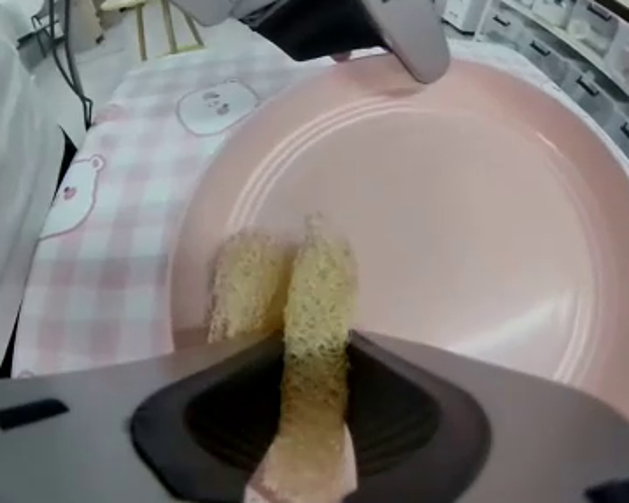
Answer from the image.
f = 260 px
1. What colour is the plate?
Light pink.
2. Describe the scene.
A gripper holds a rough, porous, yellowish sponge-like material over a large pink plate. The plate sits on a pink and white checked tablecloth with cartoon bear faces. Storage bins on shelves are visible in the background.
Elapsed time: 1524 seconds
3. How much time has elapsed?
The elapsed time is 1524 seconds.
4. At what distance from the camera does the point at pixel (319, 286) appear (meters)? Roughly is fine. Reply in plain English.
In this image, the depth of the point at pixel (319, 286) is roughly 0.10 m.
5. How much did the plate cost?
Can't tell from the photo.
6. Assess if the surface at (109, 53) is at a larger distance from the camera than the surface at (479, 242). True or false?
True.
